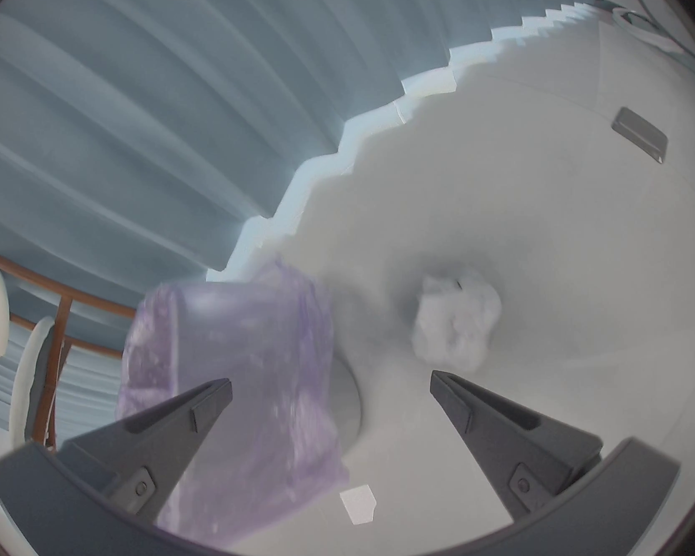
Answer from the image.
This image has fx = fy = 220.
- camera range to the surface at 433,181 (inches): 13
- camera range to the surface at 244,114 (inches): 15
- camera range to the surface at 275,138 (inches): 17
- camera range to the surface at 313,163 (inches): 20
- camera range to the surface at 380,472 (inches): 8
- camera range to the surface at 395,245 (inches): 13
